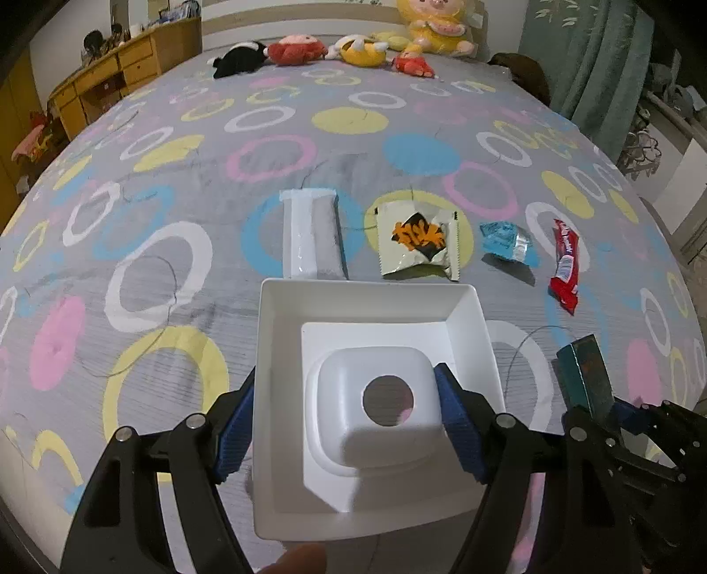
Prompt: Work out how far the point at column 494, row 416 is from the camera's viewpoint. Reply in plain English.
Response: The point at column 494, row 416 sits about 7.3 cm away.

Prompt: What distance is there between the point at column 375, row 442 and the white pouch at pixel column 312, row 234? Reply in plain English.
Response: Roughly 14.4 cm.

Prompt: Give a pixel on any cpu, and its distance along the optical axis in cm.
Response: This photo doesn't show any cpu.

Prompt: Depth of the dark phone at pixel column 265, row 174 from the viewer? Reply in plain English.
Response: The camera can't see the dark phone from here.

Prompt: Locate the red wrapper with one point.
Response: column 566, row 265

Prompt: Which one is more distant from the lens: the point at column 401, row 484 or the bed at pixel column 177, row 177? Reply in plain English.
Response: the bed at pixel column 177, row 177

